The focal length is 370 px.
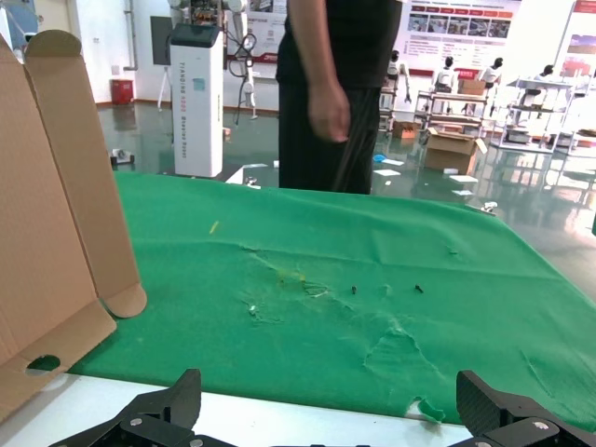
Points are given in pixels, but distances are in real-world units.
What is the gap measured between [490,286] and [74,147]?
20.97 inches

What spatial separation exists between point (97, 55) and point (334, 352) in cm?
702.6

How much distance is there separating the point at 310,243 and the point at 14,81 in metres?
0.42

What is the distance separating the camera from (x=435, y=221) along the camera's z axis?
0.71 meters

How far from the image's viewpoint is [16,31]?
4.94 metres

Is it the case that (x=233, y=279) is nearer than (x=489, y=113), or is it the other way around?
(x=233, y=279)

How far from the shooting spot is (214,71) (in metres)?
2.33

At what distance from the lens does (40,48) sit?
0.30 m

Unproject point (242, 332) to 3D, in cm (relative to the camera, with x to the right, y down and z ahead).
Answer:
(-6.0, 11.2, 38.0)

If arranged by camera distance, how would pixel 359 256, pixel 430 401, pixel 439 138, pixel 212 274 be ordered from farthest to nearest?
pixel 439 138
pixel 359 256
pixel 212 274
pixel 430 401

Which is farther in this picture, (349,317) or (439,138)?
(439,138)

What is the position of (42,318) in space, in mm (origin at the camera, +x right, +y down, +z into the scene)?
(-239, 86, 335)

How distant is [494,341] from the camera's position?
0.40m

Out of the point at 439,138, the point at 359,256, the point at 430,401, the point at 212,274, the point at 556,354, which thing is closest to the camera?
the point at 430,401

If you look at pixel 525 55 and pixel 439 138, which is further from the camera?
pixel 525 55

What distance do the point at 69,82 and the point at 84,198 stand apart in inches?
4.27

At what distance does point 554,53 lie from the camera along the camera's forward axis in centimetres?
487.9

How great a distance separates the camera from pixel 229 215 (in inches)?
26.83

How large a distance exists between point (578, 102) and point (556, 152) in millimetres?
983

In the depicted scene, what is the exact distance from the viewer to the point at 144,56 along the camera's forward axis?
6.34m

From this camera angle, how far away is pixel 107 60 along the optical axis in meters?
5.99

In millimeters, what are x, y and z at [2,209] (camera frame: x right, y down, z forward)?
(-244, -13, 295)

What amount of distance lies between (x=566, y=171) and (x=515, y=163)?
0.61 m
